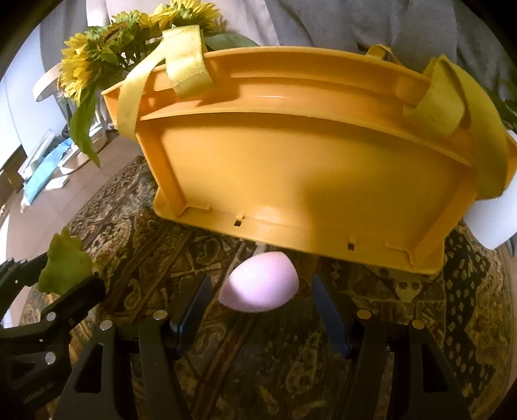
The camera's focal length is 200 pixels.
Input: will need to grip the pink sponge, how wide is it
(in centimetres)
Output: roughly 3.6 centimetres
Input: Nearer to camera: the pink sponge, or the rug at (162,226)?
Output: I'd say the pink sponge.
